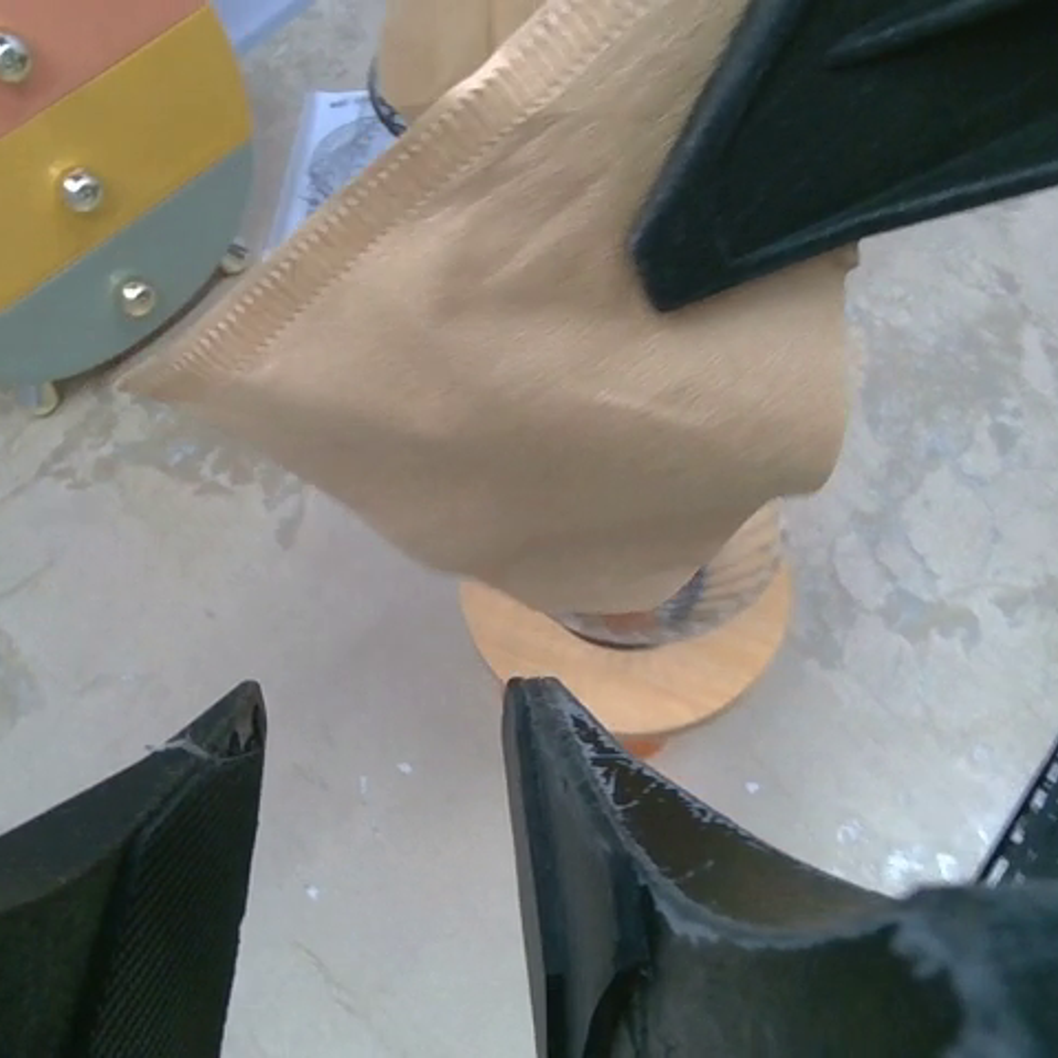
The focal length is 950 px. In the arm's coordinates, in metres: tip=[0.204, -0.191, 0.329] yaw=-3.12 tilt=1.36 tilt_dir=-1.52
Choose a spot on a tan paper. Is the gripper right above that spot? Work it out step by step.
Tan paper: at (558, 430)
Spot straight below the gripper: (506, 948)
Gap right in the picture: about 0.026 m
Gap up in the picture: about 0.034 m
Picture right, in the arm's axes = (cos(yaw), sin(yaw)) = (cos(-3.12), sin(-3.12)) = (-1.000, -0.022)
Picture up, in the arm's axes = (-sin(yaw), cos(yaw)) = (0.022, -1.000)
Move = gap right * picture right + gap up * picture up = 0.026 * (-1.000, -0.022) + 0.034 * (0.022, -1.000) = (-0.025, -0.035) m
New position = tip + move = (0.204, -0.191) + (-0.025, -0.035) = (0.179, -0.226) m
Length of the move = sqrt((-0.025)^2 + (-0.035)^2) = 0.043 m
Lined up (within 0.02 m)? 0.043 >= 0.02, so no
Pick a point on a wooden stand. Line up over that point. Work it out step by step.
Wooden stand: at (655, 688)
Spot straight below the gripper: (506, 948)
Gap right in the picture: about 0.059 m
Gap up in the picture: about 0.066 m
Picture right, in the arm's axes = (cos(yaw), sin(yaw)) = (cos(-3.12), sin(-3.12)) = (-1.000, -0.022)
Picture up, in the arm's axes = (-sin(yaw), cos(yaw)) = (0.022, -1.000)
Move = gap right * picture right + gap up * picture up = 0.059 * (-1.000, -0.022) + 0.066 * (0.022, -1.000) = (-0.058, -0.067) m
New position = tip + move = (0.204, -0.191) + (-0.058, -0.067) = (0.146, -0.258) m
Length of the move = sqrt((-0.058)^2 + (-0.067)^2) = 0.089 m
Lined up before the move (within 0.02 m)? 0.089 >= 0.02, so no
